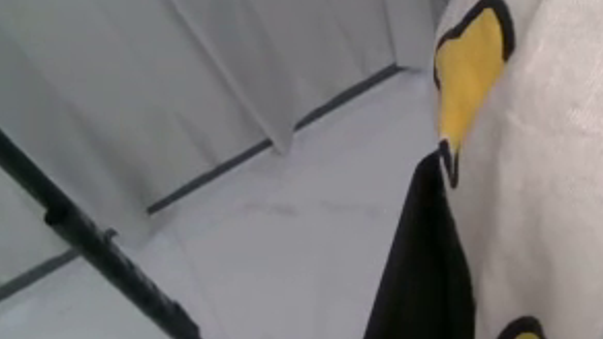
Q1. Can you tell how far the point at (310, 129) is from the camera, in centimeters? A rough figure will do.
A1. Approximately 166 cm.

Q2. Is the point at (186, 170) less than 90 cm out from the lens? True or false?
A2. False.

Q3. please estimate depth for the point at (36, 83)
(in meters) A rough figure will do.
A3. Somewhere near 1.36 m.

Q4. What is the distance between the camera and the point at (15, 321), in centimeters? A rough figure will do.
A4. Maybe 155 cm.

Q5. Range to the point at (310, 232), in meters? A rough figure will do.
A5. The camera is 1.47 m from the point at (310, 232).

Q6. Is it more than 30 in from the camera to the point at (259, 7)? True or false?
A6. True.

